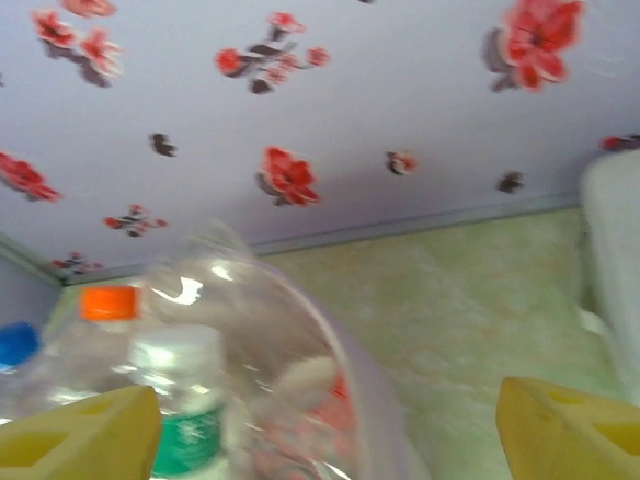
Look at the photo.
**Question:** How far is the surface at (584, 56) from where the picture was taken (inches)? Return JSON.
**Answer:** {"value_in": 16.2}

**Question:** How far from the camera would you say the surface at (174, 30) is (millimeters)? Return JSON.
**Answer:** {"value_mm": 438}

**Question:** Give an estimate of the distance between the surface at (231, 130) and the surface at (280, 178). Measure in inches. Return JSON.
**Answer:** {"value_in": 3.8}

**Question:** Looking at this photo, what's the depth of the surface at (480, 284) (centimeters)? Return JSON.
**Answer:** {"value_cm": 51.8}

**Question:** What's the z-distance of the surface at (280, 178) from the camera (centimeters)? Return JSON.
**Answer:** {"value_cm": 59.8}

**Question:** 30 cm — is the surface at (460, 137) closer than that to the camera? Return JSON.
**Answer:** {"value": false}

